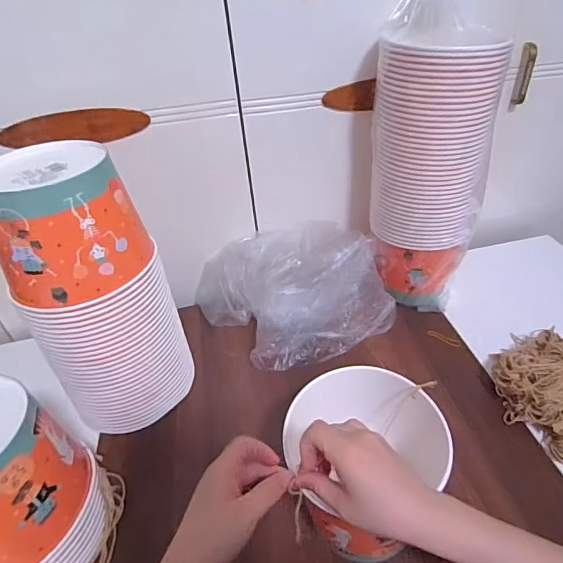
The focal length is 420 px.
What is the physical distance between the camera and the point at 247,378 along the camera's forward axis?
0.677 metres

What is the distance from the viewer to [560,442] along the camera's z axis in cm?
51.8

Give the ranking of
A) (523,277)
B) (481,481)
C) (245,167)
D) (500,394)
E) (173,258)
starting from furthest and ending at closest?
(523,277)
(173,258)
(245,167)
(500,394)
(481,481)

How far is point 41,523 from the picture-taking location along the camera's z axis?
1.443 ft

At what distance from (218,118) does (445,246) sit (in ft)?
1.337

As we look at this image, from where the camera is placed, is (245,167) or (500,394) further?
(245,167)

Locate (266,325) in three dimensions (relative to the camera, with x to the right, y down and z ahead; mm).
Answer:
(-19, 64, 659)

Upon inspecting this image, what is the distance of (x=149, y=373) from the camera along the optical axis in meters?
0.595

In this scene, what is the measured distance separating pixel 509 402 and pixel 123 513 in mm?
510

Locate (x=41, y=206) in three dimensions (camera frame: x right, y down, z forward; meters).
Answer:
(-0.227, -0.074, 0.421)

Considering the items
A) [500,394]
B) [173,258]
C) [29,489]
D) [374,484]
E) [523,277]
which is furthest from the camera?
[523,277]

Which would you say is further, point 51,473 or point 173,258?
point 173,258

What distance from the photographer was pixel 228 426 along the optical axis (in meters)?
0.623

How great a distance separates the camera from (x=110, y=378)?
566 mm

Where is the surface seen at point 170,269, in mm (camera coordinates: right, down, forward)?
(-205, -28, 821)

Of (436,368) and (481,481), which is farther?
(436,368)

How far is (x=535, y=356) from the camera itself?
572mm

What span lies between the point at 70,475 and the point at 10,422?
0.095 metres

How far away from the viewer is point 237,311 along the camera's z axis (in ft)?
2.446

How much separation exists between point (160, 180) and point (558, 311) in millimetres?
902

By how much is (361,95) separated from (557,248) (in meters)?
0.588

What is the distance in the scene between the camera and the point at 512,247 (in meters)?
1.016

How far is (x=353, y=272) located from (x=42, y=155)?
461mm
